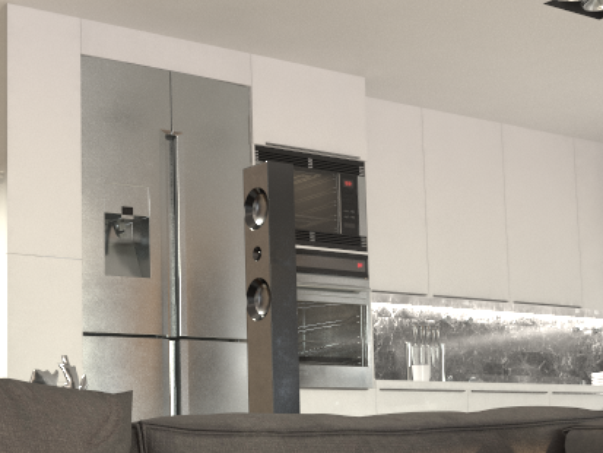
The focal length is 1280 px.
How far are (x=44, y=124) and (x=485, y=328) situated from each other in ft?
10.6

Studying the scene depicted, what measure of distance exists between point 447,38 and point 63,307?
212 centimetres

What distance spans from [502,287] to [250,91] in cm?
203

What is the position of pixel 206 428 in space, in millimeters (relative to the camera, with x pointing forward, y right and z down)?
(2089, -156, 332)

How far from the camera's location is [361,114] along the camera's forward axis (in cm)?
638

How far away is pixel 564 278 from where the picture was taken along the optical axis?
24.6 ft

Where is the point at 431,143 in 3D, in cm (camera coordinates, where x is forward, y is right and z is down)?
(700, 70, -44)

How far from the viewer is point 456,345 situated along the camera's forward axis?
7.33m

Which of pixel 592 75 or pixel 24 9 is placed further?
pixel 592 75

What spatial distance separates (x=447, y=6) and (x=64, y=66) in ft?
5.33

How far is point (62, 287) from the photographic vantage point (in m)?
5.22

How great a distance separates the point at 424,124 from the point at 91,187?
2247 millimetres

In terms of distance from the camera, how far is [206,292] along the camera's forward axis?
5645 mm

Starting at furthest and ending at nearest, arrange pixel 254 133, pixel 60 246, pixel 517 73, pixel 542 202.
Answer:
1. pixel 542 202
2. pixel 517 73
3. pixel 254 133
4. pixel 60 246

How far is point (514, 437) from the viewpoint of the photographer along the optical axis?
2346mm

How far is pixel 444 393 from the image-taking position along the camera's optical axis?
6.42 meters

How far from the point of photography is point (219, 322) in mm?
5664

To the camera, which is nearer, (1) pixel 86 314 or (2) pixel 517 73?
(1) pixel 86 314

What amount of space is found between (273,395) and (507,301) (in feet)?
15.0

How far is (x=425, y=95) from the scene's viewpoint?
22.2ft

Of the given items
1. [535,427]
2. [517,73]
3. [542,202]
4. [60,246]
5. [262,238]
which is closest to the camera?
[535,427]

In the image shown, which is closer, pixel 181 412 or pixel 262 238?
pixel 262 238

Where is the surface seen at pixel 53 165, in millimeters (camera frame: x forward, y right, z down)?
(5295, -1019, -247)
